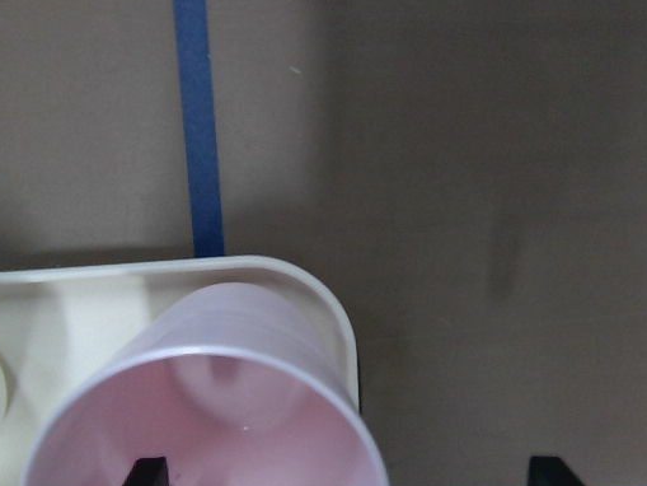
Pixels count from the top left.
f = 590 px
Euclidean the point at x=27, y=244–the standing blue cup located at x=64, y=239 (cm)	Standing blue cup not visible.
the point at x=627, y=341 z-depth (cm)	21.1
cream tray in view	Yes.
